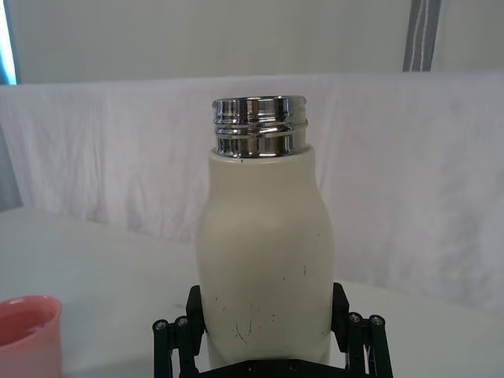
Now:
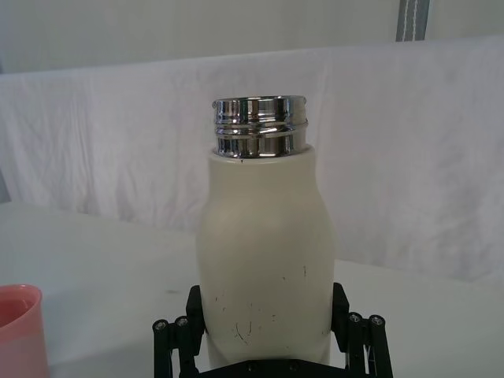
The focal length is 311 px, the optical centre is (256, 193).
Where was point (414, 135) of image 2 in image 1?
[419, 162]
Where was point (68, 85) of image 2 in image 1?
[85, 97]
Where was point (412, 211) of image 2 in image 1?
[415, 234]
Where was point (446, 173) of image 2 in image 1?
[449, 199]
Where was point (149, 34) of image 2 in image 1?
[164, 50]
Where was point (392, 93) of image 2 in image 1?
[399, 120]
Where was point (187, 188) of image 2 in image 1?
[196, 202]
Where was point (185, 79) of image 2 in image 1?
[199, 97]
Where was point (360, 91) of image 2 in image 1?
[368, 117]
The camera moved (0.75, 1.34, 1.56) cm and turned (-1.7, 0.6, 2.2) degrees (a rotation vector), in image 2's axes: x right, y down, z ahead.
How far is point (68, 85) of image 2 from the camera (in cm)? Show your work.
Same point in image 1: (85, 97)
Lens distortion: small
Without the rotation = (85, 97) rotated by (1.7, -0.6, -2.2) degrees = (75, 93)
Disparity in y = 93 - 85 = 8 px, too small to triangulate
Depth ≈ 67.9 cm
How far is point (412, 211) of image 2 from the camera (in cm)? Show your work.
Same point in image 1: (415, 234)
Lens distortion: small
Without the rotation = (415, 234) rotated by (1.7, -0.6, -2.2) degrees = (412, 218)
Disparity in y = 218 - 211 = 7 px, too small to triangulate
Depth ≈ 46.5 cm
